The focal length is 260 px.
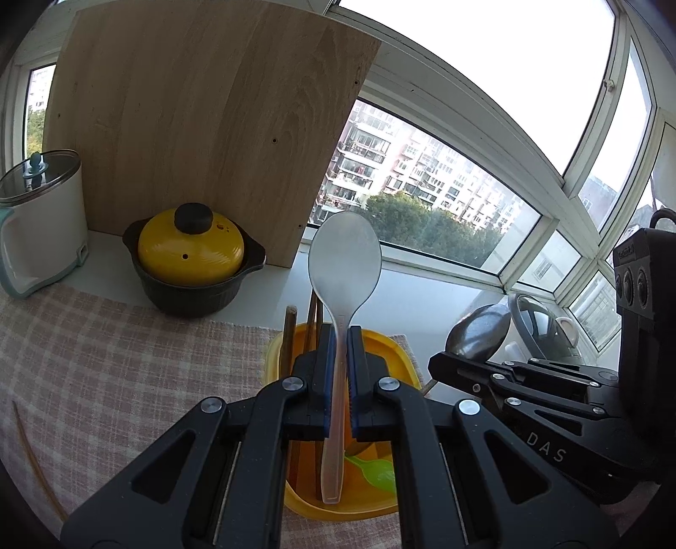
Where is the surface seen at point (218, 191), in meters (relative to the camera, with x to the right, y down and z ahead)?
(-0.180, -0.113, 0.352)

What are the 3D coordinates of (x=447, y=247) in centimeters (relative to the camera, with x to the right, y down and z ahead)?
(30.7, -5.4, 69.0)

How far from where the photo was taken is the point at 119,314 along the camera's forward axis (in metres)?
0.242

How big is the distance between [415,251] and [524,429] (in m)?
0.623

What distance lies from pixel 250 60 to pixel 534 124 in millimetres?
701

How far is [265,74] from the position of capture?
271mm

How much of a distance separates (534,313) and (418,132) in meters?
0.436

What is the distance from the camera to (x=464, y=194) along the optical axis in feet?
1.924

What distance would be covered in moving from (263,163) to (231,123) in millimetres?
79

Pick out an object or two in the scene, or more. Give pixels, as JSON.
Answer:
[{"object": "checked cloth", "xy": [106, 351]}]

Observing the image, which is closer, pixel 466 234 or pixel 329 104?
pixel 329 104

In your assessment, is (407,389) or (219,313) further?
(219,313)

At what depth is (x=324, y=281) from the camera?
0.126 m

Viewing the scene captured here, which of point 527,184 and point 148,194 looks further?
point 527,184

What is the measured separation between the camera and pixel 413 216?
60.2cm

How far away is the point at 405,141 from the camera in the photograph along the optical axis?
1.558 feet

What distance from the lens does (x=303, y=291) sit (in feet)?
1.418

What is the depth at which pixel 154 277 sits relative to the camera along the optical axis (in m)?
0.237
